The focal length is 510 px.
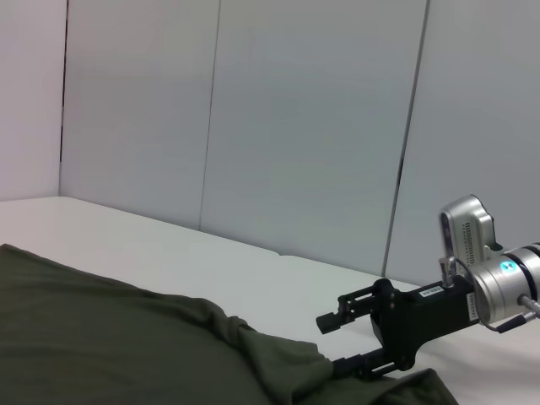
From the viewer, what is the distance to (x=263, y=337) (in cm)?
55.1

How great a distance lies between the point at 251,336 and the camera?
55.2 centimetres

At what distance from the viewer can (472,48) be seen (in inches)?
30.20

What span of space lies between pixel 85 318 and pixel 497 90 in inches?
25.24

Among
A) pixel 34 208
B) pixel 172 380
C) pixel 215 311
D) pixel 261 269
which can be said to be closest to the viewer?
pixel 172 380

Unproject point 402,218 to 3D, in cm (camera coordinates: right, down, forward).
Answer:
(22.7, 2.0, 84.8)

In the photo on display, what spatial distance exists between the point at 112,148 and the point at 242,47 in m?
0.371

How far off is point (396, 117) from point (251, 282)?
353 millimetres

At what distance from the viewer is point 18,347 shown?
1.631 ft

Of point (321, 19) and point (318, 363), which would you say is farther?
point (321, 19)

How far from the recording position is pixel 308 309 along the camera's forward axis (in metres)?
0.686

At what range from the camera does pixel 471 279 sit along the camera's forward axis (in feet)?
1.626

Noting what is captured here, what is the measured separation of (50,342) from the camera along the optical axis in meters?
0.514

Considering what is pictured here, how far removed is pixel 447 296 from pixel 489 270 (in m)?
0.051

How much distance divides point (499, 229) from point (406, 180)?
0.516 ft

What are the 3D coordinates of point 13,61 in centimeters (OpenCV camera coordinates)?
(-49.2, -28.5, 102.1)

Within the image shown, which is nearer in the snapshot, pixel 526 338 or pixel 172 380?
pixel 172 380

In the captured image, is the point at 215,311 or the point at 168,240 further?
the point at 168,240

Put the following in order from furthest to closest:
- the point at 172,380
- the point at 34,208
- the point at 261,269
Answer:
the point at 34,208 > the point at 261,269 > the point at 172,380

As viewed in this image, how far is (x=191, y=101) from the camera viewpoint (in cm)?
101.0

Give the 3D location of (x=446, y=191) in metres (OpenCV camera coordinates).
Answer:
(0.286, -0.023, 0.811)

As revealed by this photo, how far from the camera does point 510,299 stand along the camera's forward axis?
0.483 metres

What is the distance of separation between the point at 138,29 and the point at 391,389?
852 mm
